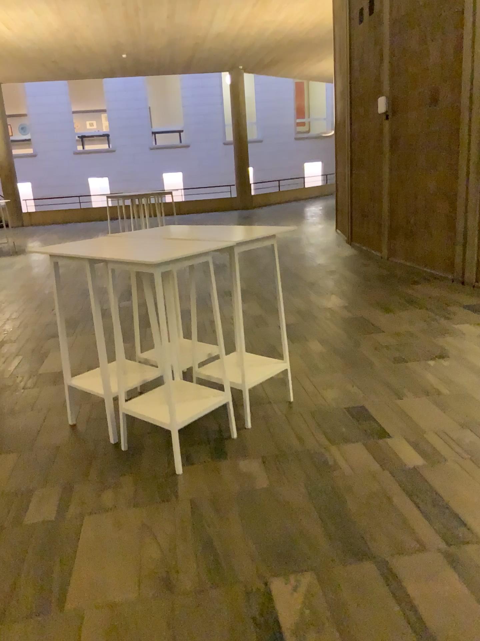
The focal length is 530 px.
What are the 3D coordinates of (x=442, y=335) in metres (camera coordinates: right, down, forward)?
(1.79, 0.19, 4.67)

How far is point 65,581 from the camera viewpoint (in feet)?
7.02

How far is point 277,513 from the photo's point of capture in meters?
2.46

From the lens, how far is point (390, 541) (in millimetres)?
2240

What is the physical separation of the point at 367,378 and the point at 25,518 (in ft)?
8.07

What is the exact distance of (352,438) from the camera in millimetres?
3098

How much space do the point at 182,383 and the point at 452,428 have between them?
1.64 metres

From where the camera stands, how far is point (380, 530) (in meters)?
2.31

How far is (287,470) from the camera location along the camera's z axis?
280 cm

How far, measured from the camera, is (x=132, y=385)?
133 inches

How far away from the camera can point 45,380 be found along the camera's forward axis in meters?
4.34

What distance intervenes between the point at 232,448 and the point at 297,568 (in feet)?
3.36

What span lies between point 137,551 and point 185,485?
492 millimetres

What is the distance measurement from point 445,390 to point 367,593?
197 centimetres

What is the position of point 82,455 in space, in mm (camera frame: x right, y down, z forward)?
(-912, 828, 3094)

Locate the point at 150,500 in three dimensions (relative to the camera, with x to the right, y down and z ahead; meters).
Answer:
(-0.44, 0.92, 2.62)

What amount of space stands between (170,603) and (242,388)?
1455 mm

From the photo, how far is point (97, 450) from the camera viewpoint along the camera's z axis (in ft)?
10.3
